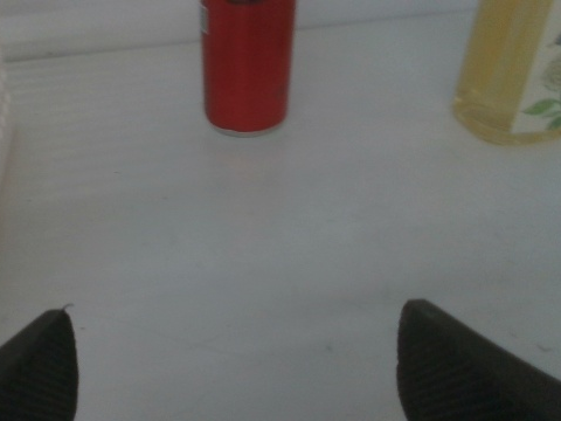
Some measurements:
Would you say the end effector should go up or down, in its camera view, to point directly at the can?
up
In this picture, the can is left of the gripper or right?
right
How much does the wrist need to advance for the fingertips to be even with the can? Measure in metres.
~0.219 meters
